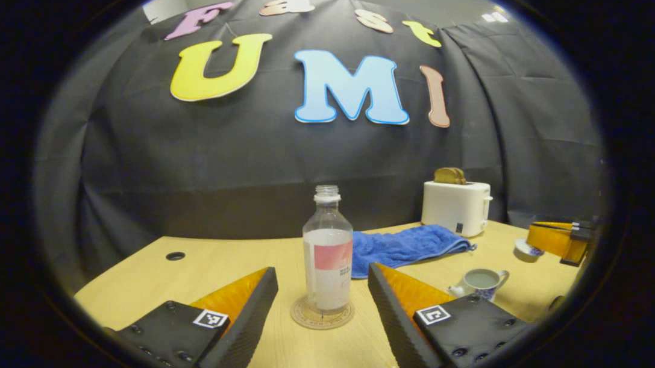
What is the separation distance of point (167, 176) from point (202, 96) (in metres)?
0.30

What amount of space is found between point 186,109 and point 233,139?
0.21 meters

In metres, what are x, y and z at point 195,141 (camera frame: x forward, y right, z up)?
(0.448, -0.377, 0.142)

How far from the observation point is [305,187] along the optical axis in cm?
53.4

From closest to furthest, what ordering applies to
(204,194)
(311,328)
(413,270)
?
(311,328), (413,270), (204,194)

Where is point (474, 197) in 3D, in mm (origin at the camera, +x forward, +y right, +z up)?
(433, 423, -44)

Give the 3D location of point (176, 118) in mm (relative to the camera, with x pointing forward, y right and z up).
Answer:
(423, -456, 232)

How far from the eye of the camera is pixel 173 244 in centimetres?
43.2

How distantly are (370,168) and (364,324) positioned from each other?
465mm

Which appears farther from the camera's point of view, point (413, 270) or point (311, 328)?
point (413, 270)

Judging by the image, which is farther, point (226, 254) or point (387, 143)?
point (387, 143)

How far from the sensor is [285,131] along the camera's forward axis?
1.657ft

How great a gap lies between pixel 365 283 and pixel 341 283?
5.28 inches

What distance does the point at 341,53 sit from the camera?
521mm

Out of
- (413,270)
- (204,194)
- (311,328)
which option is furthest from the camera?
(204,194)

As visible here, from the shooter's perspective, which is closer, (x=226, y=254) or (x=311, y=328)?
(x=311, y=328)

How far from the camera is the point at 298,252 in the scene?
1.550ft

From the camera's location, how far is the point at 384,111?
0.56 metres

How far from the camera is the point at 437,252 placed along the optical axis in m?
0.38

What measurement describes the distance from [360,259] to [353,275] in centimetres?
5.2

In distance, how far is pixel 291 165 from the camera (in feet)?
1.70

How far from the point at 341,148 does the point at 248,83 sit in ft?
1.19

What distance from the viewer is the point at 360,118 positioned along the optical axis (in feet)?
1.79
